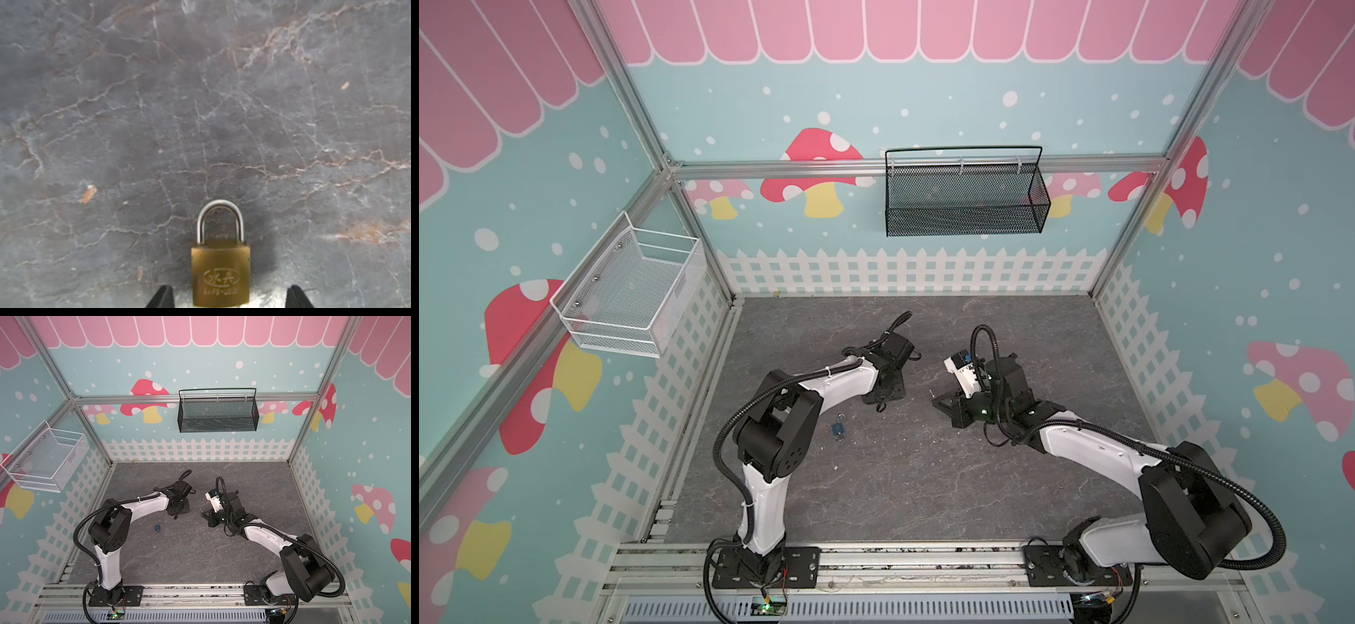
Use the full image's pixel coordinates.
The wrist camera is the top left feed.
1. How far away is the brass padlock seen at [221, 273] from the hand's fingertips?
1 cm
